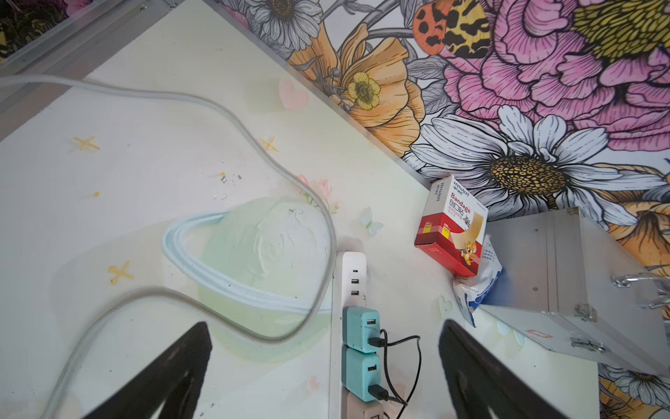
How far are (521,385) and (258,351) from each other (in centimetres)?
28.0

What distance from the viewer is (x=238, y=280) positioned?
0.939 feet

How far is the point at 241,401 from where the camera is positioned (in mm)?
261

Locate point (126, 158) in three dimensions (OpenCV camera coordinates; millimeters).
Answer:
(-228, -47, 266)

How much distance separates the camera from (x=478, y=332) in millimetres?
434

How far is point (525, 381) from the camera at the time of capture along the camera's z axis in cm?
45.8

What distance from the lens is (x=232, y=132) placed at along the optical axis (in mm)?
324

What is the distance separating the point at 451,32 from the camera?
0.917 ft

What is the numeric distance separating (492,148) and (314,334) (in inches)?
14.73

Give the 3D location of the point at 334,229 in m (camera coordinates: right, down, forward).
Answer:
(0.010, 0.038, 0.356)

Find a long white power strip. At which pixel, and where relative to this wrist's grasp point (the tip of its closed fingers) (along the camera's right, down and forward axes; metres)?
(354,275), offset (0.037, 0.047, 0.240)

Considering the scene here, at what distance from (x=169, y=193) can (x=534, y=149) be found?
49.9 cm

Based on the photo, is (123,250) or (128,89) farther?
(128,89)

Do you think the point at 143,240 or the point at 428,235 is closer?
the point at 143,240

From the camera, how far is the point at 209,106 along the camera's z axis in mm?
318

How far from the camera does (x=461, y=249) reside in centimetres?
39.8

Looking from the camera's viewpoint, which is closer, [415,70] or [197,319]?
[197,319]

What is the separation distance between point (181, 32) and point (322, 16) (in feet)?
0.65
